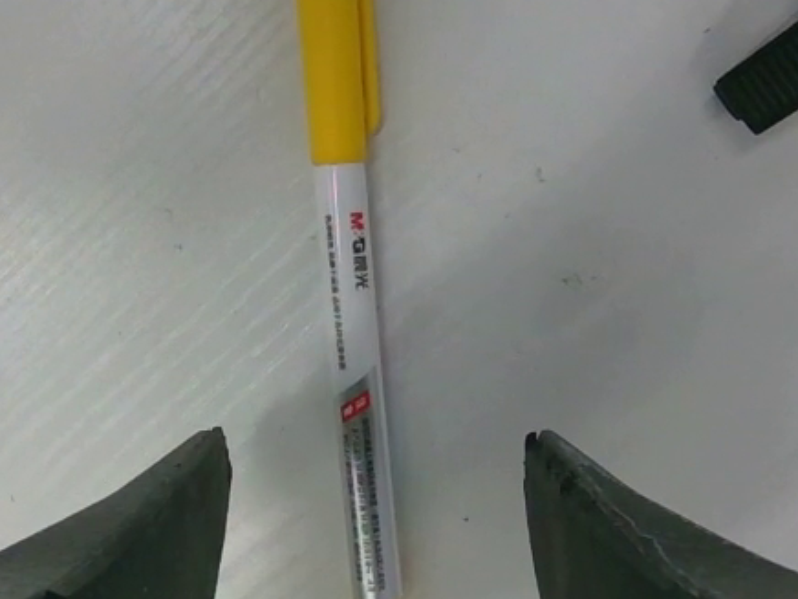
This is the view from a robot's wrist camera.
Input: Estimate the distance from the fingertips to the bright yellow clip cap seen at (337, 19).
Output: 80 millimetres
